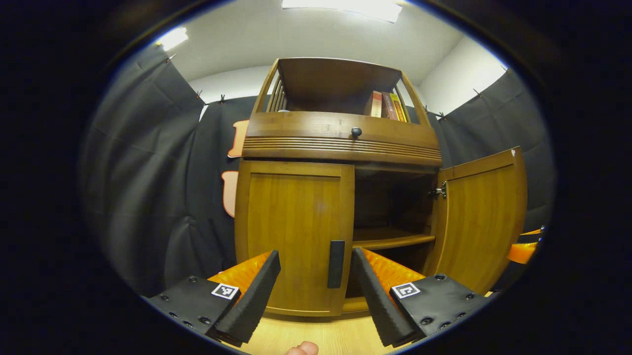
Question: How far into the scene is the spot at column 351, row 77, counting from the camera? A rough figure will do. Use a full sentence.
Answer: The image puts the spot at column 351, row 77 at a depth of 626 millimetres.

Question: What's the distance to the spot at column 286, row 86 from the camera position? A rough figure will do. Use a full sentence.
Answer: Measured from the camera, the spot at column 286, row 86 is 717 millimetres away.

Question: does the spot at column 311, row 234 sit further than 160 millimetres away from the lens
Answer: yes

Question: What's the distance to the spot at column 289, row 175 from the camera position? A rough figure will do. Use a full sentence.
Answer: The scene depth at the spot at column 289, row 175 is 359 millimetres.

Question: Next, the distance between the spot at column 253, row 211 and the spot at column 329, row 124. A rough figure will do. Use a full sentence.
Answer: A straight line from the spot at column 253, row 211 to the spot at column 329, row 124 would be 306 millimetres long.

Question: Which is at a greater distance from the camera, the spot at column 272, row 234 or the spot at column 329, row 124? Use a full sentence.
Answer: From the camera's viewpoint, the farther of the spot at column 272, row 234 and the spot at column 329, row 124 is the spot at column 329, row 124.

Question: Does the gap between the lens and the spot at column 253, row 211 exceed 640 millimetres?
Answer: no

